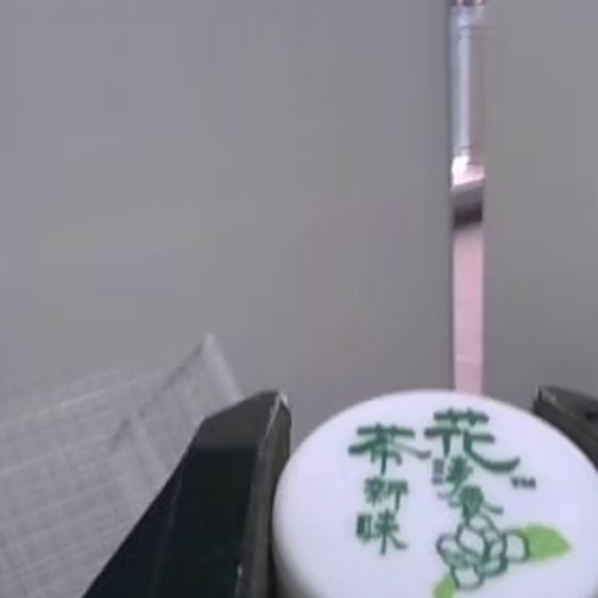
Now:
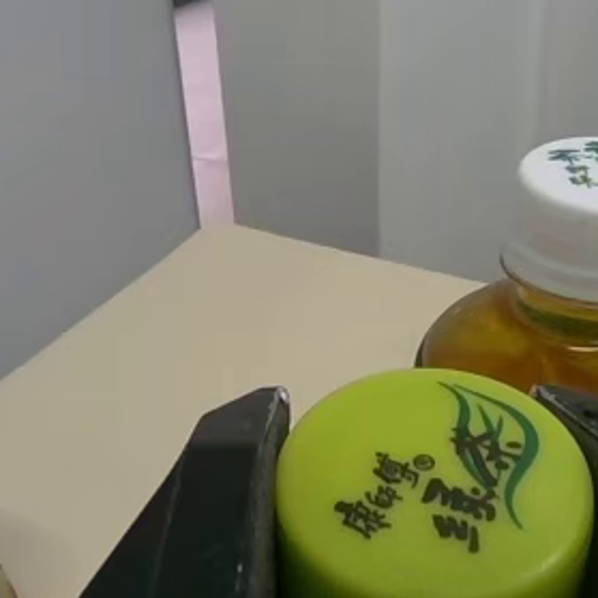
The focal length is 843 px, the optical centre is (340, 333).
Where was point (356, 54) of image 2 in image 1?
[591, 265]
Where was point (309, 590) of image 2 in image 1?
on the gripper
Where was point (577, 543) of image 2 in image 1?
on the gripper
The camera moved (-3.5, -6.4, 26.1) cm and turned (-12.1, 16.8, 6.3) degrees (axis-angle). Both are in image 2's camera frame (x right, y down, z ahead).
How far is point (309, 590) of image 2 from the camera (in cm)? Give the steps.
In image 1: it moves with the camera, so can't triangulate
Depth by eye ≈ 7.3 cm
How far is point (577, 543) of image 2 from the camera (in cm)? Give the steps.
In image 1: it moves with the camera, so can't triangulate
Depth by eye ≈ 7.2 cm
